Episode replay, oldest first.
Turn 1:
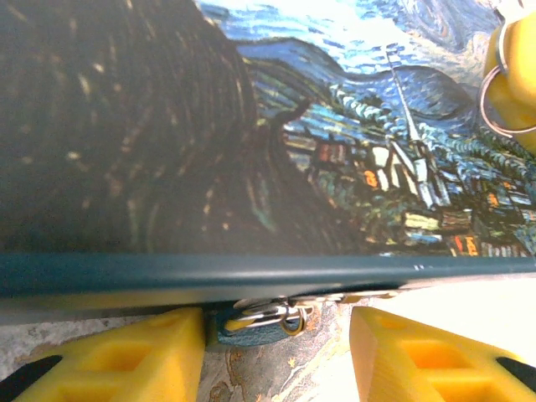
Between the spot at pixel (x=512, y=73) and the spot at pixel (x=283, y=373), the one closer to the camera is the spot at pixel (x=512, y=73).
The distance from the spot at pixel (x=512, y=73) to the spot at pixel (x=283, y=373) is 4.1 inches.
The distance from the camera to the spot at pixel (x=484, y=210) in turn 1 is 2.7 inches.
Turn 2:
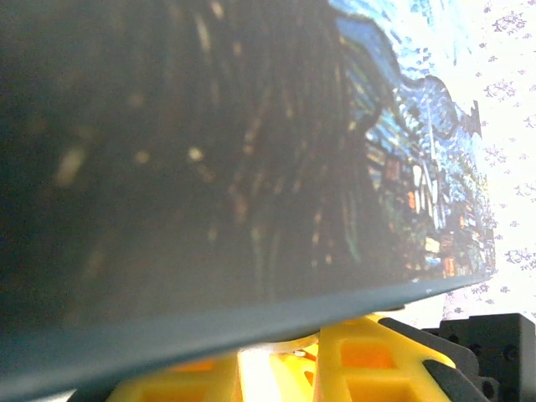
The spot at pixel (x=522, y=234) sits 21.8 inches from the camera.
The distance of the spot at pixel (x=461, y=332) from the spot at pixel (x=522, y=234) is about 20.7 inches.
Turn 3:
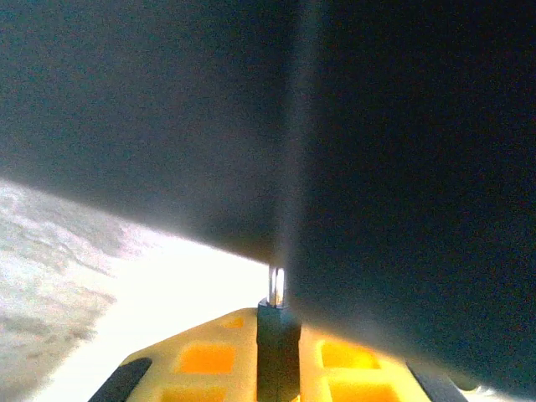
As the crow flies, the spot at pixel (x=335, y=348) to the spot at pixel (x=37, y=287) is 2.6 inches.
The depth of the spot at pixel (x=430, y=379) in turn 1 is 2.2 inches.
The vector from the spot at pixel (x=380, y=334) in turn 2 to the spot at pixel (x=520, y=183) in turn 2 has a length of 25.0 inches.
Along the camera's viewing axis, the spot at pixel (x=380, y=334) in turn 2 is 2.9 inches out.
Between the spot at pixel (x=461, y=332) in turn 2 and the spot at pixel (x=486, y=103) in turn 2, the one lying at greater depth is the spot at pixel (x=486, y=103) in turn 2.
